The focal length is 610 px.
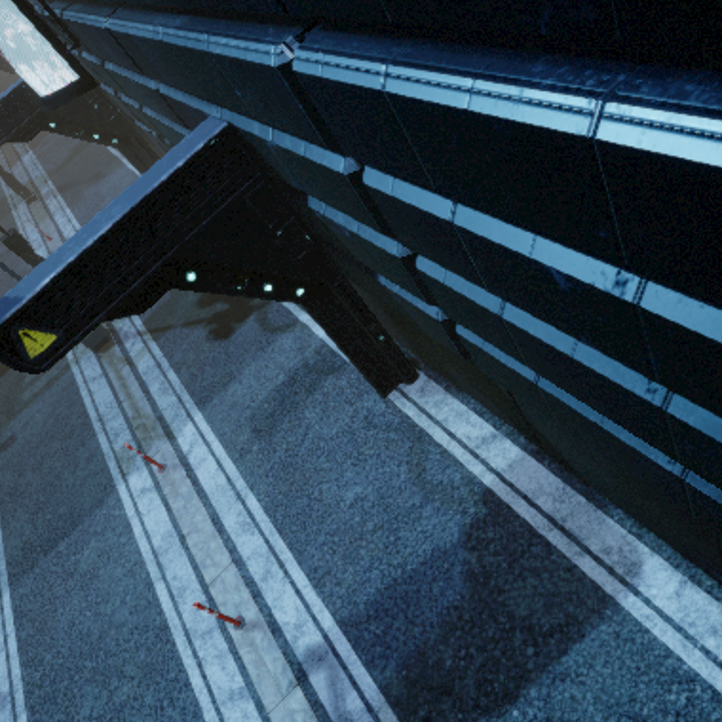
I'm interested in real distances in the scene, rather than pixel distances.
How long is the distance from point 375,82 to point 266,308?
423 inches

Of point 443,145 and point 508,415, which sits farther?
point 508,415

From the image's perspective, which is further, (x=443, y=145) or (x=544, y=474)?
(x=544, y=474)

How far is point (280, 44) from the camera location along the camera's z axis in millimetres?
4452

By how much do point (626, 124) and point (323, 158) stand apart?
11.9 ft

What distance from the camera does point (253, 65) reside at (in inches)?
193

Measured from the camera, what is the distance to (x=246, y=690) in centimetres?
835

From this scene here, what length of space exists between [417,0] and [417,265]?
2.69 meters

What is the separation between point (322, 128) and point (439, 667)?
6092 millimetres

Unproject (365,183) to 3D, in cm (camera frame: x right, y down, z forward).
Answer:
(6, -137, 485)

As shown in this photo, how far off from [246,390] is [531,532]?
6871 mm

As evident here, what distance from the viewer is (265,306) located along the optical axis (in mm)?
14051

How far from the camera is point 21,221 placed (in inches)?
1100

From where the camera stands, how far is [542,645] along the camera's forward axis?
6.65 metres

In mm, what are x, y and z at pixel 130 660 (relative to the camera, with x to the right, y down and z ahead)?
(-3608, 4774, 9755)

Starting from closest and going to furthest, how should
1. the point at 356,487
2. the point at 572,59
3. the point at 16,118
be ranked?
the point at 572,59
the point at 356,487
the point at 16,118

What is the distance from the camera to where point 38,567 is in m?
12.5

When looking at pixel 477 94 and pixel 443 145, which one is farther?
pixel 443 145

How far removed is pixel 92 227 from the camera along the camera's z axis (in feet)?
23.7

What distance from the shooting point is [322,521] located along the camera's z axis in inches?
372

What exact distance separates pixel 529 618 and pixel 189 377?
30.9 ft

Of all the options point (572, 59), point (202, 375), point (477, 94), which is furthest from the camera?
point (202, 375)

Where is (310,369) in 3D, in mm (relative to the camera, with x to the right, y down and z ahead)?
(-910, 205, 11867)
